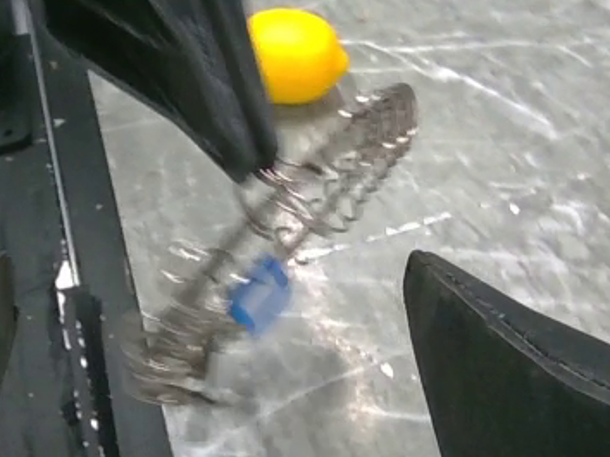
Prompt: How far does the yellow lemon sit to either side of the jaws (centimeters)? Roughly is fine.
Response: right 5

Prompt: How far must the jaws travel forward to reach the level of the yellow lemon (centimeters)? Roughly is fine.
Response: 28

